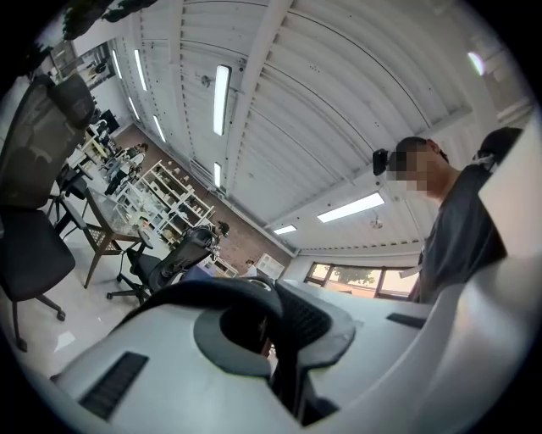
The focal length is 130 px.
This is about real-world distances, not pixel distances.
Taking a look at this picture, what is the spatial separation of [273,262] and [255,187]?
318.0 cm

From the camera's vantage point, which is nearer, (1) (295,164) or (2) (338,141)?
(2) (338,141)

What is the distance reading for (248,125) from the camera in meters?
2.047

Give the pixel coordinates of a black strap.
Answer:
(247, 299)

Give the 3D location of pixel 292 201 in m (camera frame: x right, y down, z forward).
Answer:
(0.567, -0.408, 3.221)

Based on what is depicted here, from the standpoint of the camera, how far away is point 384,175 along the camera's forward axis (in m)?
1.381

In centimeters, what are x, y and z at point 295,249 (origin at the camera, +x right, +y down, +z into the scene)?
(112.6, 143.2, 547.2)

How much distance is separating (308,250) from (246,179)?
3.595 meters

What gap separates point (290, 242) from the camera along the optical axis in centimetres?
551.8

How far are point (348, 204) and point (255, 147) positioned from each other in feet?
6.785

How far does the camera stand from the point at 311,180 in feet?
7.671

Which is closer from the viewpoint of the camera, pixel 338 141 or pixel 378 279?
pixel 338 141

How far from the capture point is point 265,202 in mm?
4060

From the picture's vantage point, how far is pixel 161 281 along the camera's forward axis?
2.969ft

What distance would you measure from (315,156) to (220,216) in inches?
158.41

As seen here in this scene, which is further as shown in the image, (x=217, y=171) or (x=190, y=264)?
(x=217, y=171)

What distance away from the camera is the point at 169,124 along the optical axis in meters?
3.194

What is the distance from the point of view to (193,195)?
423.3 cm
